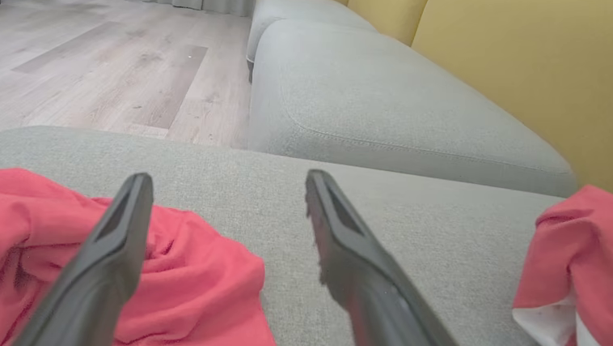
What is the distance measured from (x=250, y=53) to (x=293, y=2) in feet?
1.898

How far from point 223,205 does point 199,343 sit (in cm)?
14.9

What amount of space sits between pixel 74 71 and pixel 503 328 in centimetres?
173.7

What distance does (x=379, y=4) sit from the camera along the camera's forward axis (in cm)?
206.9

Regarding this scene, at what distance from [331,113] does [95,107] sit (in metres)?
0.967

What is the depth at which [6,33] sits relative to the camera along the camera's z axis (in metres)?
1.754

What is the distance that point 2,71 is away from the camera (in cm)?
134.5

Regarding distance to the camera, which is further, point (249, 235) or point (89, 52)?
point (89, 52)

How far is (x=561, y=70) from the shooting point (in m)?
0.937

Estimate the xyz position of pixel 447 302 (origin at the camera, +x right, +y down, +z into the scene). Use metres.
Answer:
(0.100, 0.093, 0.315)

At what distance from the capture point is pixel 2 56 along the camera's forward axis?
4.906 feet

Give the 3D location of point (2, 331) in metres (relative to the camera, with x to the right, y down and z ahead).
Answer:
(-0.146, 0.079, 0.169)

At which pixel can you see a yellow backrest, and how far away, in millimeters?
(582, 59), 891 millimeters

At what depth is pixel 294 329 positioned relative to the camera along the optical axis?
0.259 m

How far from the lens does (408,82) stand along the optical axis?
0.961m

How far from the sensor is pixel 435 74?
1.103 metres

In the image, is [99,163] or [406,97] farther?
[406,97]

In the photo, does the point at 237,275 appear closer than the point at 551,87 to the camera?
Yes
